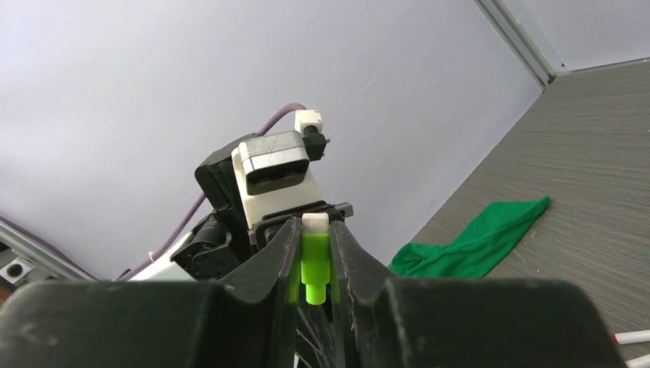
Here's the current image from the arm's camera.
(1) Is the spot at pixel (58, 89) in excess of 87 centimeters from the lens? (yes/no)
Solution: No
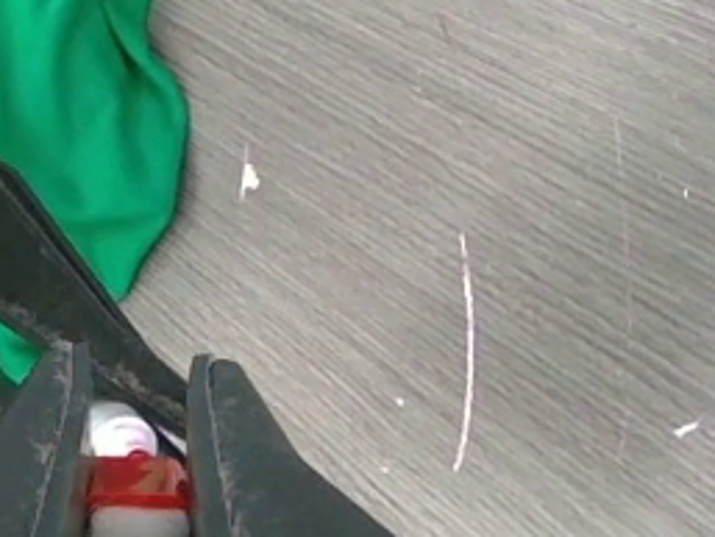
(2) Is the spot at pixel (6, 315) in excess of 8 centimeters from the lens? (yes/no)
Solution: Yes
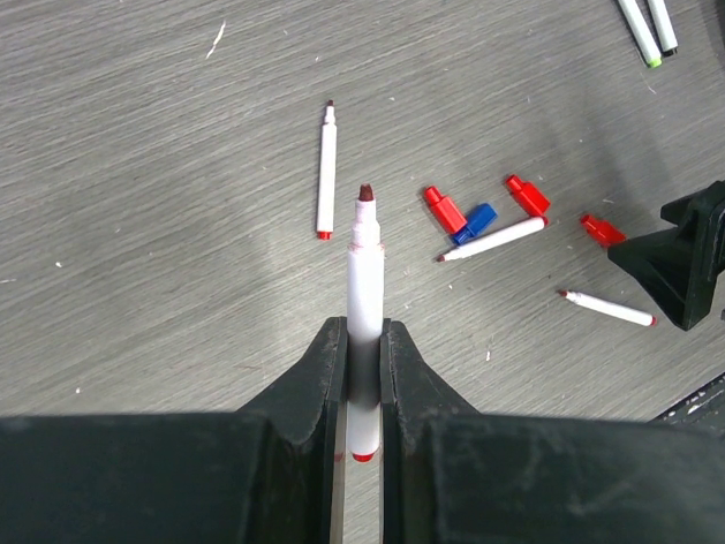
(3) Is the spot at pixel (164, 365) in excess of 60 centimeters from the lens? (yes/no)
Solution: No
